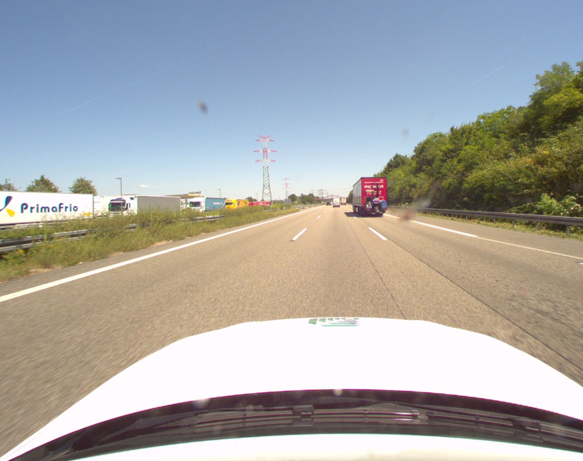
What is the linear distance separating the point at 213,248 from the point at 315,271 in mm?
5366

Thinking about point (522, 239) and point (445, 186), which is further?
point (445, 186)

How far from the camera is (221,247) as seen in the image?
446 inches

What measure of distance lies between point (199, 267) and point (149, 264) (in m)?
1.59

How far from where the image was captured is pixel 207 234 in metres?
16.9

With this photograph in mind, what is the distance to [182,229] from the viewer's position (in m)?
15.9

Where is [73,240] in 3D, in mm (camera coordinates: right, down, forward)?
(-6333, 238, 10184)

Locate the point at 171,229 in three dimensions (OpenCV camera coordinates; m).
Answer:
(-5.24, -0.11, 14.89)

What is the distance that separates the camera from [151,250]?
447 inches

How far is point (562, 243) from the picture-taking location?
9.61m

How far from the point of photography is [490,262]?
23.2 ft

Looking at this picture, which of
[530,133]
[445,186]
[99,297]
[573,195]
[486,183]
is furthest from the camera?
[445,186]

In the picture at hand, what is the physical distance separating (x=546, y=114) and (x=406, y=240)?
68.0 ft

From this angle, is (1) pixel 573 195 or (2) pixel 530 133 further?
(2) pixel 530 133

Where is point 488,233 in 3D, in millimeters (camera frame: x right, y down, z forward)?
(8834, 154, 13090)

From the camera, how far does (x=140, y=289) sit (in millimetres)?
6210

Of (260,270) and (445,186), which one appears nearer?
(260,270)

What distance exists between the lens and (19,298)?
591cm

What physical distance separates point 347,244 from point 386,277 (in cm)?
500

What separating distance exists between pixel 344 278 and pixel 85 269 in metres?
6.26

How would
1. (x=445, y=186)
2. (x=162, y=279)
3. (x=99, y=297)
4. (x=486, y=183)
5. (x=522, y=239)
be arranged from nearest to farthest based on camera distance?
1. (x=99, y=297)
2. (x=162, y=279)
3. (x=522, y=239)
4. (x=486, y=183)
5. (x=445, y=186)

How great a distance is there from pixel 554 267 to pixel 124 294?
28.3 feet

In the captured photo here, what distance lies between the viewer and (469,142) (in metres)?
33.8
